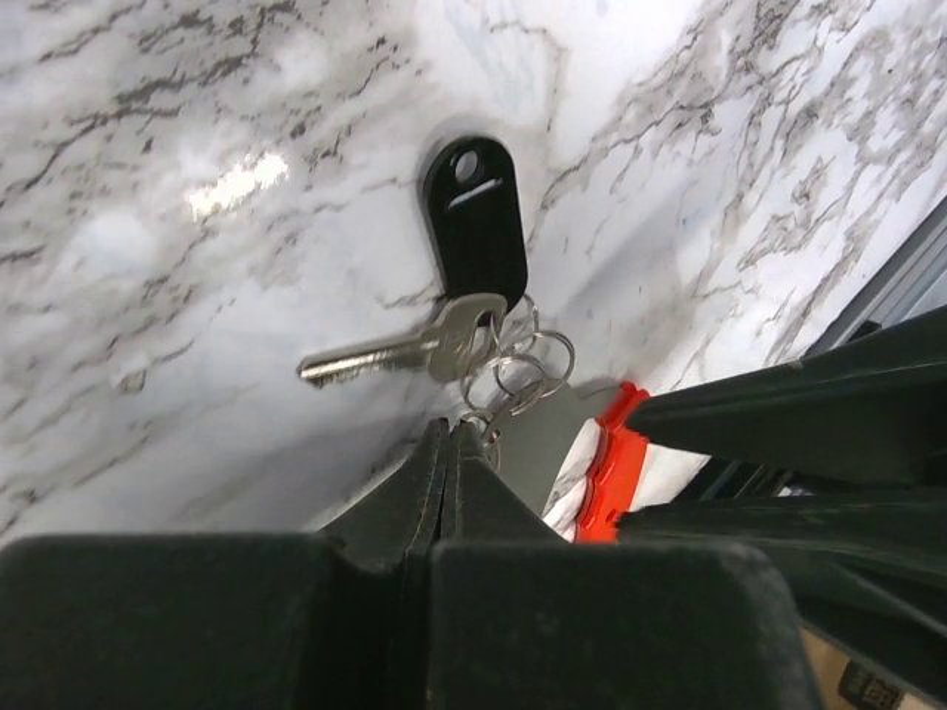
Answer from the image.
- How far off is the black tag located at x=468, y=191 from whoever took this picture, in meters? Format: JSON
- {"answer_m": 0.123}
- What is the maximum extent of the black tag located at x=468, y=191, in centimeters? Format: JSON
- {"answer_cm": 3.5}
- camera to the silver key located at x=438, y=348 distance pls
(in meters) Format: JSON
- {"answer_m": 0.140}
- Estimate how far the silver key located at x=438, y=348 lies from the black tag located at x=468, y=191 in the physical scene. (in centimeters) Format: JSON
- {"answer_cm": 3.8}
